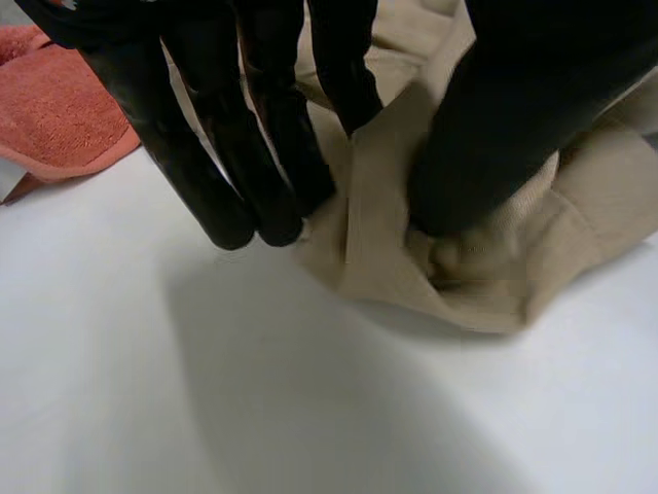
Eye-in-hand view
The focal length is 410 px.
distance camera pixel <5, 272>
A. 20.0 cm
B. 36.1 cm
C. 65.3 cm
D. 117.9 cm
A
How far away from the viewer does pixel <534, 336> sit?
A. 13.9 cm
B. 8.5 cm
A
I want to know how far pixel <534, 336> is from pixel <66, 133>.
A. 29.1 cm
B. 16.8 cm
A
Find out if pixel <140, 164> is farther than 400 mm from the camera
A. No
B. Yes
A
